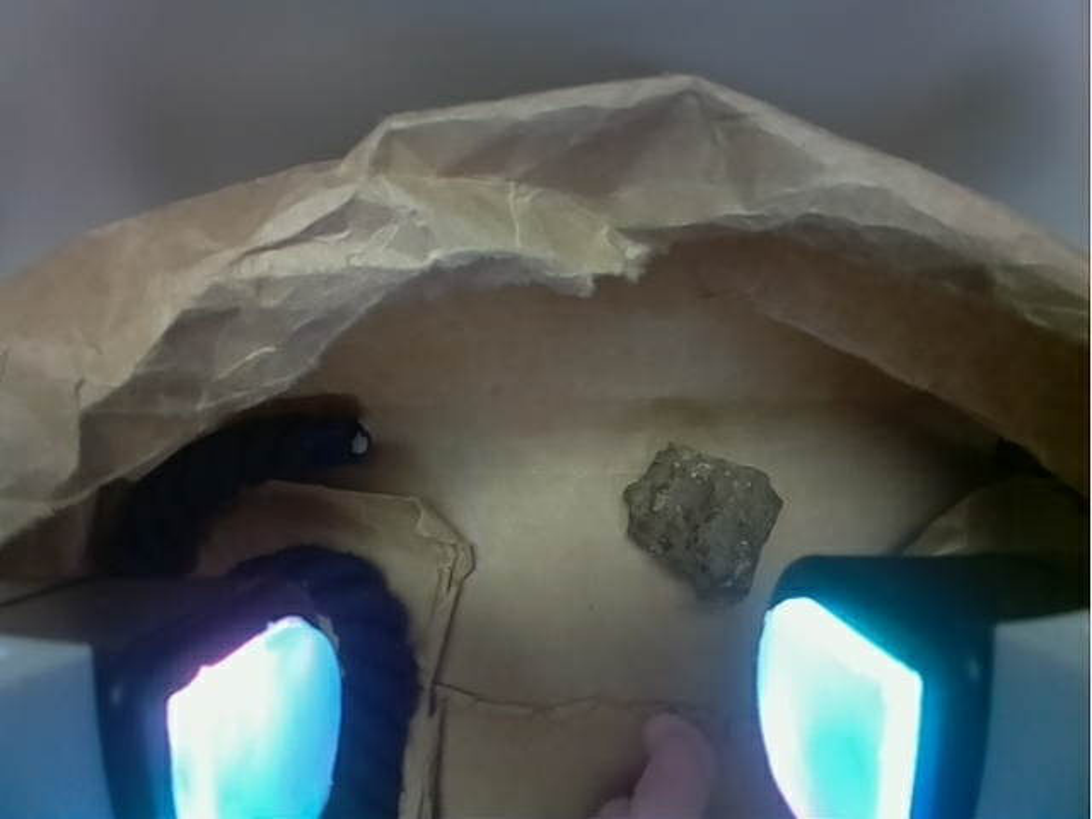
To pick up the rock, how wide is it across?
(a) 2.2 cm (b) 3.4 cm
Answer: (b) 3.4 cm
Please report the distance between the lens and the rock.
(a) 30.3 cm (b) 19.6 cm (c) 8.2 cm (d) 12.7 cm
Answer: (d) 12.7 cm
